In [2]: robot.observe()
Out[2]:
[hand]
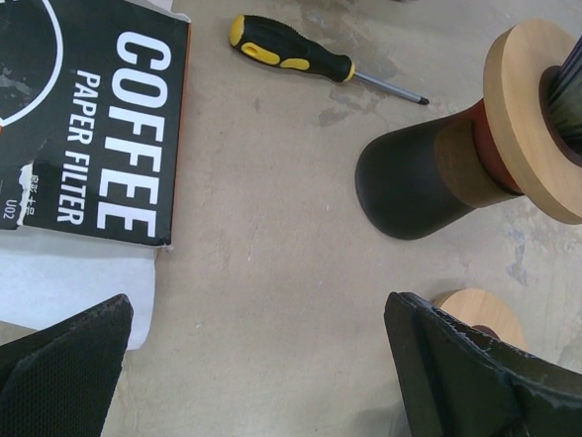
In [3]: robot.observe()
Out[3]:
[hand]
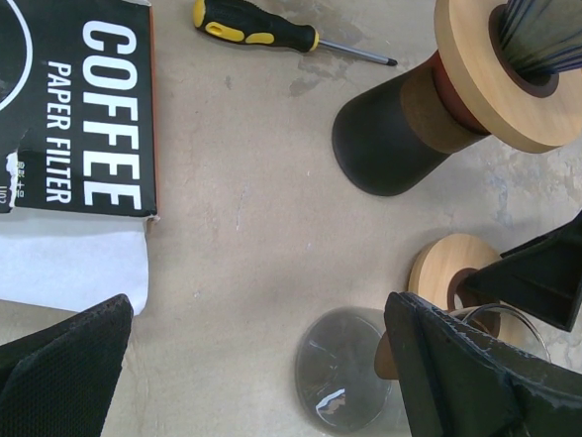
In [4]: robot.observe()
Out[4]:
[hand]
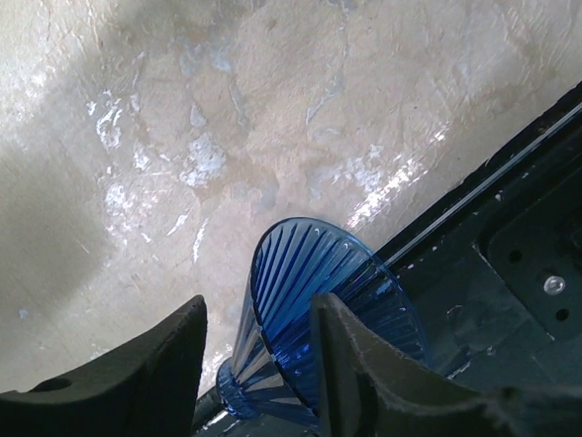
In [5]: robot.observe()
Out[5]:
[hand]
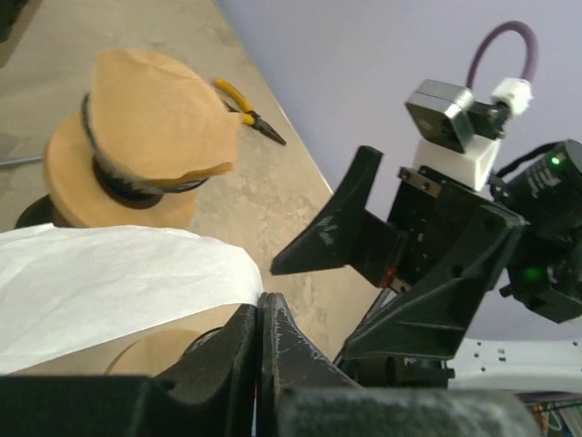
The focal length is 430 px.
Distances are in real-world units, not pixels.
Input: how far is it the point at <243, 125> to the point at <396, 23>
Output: About 308 mm.
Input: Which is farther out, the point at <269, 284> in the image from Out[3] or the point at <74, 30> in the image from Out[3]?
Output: The point at <269, 284> in the image from Out[3].
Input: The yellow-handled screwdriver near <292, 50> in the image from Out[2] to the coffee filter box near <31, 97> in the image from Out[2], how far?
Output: About 180 mm.
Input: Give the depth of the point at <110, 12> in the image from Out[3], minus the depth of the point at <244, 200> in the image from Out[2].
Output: -51 mm.
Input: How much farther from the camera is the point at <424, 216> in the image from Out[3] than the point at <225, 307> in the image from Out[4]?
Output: 166 mm.
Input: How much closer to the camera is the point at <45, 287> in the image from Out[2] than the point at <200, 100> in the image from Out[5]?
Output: 125 mm.
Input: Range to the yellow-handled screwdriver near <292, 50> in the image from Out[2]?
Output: About 308 mm.
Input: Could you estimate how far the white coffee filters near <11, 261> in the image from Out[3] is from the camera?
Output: About 192 mm.
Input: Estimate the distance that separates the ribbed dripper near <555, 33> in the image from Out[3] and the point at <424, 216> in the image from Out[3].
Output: About 194 mm.
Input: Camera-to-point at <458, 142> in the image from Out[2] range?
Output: About 263 mm.
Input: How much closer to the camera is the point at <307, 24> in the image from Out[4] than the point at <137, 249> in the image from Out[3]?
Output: 41 mm.
